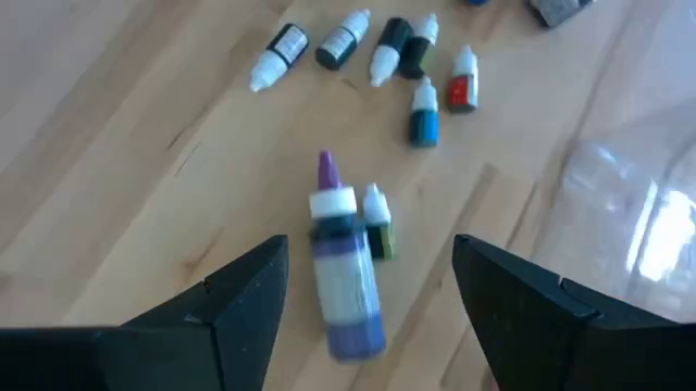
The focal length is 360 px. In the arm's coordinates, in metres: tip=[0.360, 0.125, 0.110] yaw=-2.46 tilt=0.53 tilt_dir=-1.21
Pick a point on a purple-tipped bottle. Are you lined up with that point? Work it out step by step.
Purple-tipped bottle: pixel (343, 266)
Going straight down, the gripper lands at: (335, 250)
Offset right in the picture ≈ 0.004 m
Offset up in the picture ≈ -0.009 m
Picture right, in the arm's axes = (cos(yaw), sin(yaw)) = (cos(-2.46), sin(-2.46)) = (-0.777, -0.630)
Picture up, in the arm's axes = (-sin(yaw), cos(yaw)) = (0.630, -0.777)
Move = offset right * picture right + offset up * picture up = 0.004 * (-0.777, -0.630) + (-0.009) * (0.630, -0.777) = (-0.009, 0.004) m
Goal = tip + move = (0.360, 0.125) + (-0.009, 0.004) = (0.351, 0.129) m
Length of the move = sqrt((-0.009)^2 + 0.004^2) = 0.010 m
Lined up (within 0.02 m)? 0.010 < 0.02, so yes
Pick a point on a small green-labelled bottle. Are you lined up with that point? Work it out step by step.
Small green-labelled bottle: pixel (377, 224)
Going straight down, the gripper lands at: (335, 250)
Offset right in the picture ≈ 0.030 m
Offset up in the picture ≈ 0.017 m
Picture right, in the arm's axes = (cos(yaw), sin(yaw)) = (cos(-2.46), sin(-2.46)) = (-0.777, -0.630)
Picture up, in the arm's axes = (-sin(yaw), cos(yaw)) = (0.630, -0.777)
Move = offset right * picture right + offset up * picture up = 0.030 * (-0.777, -0.630) + 0.017 * (0.630, -0.777) = (-0.013, -0.032) m
Goal = tip + move = (0.360, 0.125) + (-0.013, -0.032) = (0.347, 0.093) m
Length of the move = sqrt((-0.013)^2 + (-0.032)^2) = 0.035 m
Lined up (within 0.02 m)? 0.035 >= 0.02, so no
